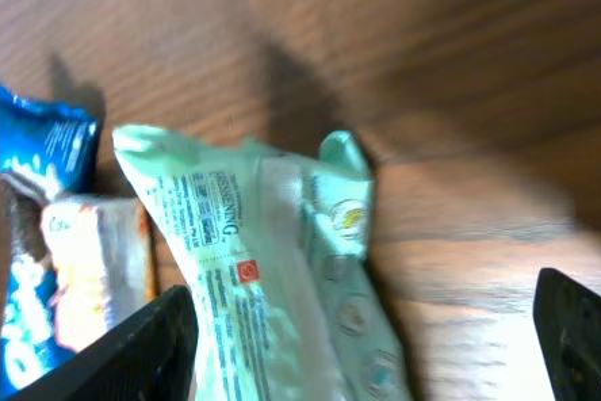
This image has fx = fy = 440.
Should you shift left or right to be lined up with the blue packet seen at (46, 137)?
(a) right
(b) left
(b)
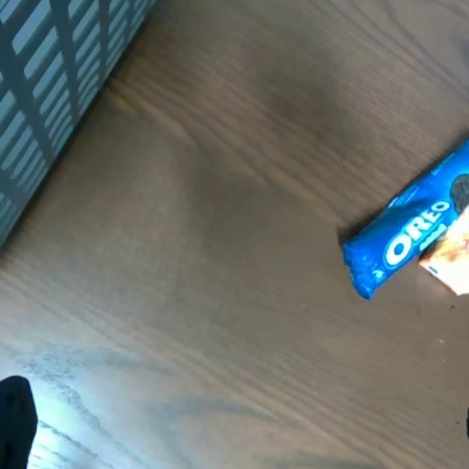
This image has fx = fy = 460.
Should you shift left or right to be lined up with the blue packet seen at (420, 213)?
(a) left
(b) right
(b)
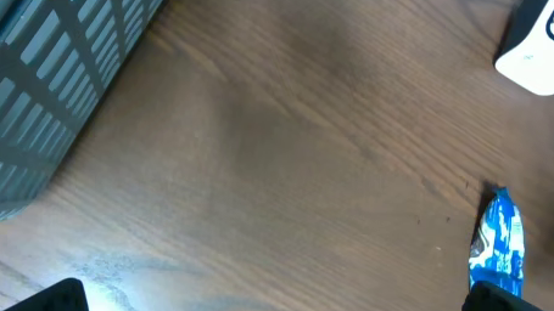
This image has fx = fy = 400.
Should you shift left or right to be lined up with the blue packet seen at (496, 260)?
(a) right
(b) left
(a)
